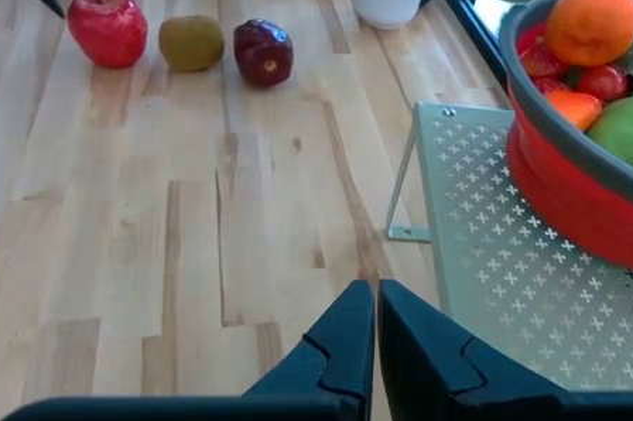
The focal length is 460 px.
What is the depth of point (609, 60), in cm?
23.7
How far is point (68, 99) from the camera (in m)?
0.48
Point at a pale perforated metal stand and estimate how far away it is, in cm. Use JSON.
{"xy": [608, 327], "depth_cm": 22.5}
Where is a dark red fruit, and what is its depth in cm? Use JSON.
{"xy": [602, 81], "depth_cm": 24.1}
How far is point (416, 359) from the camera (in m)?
0.07
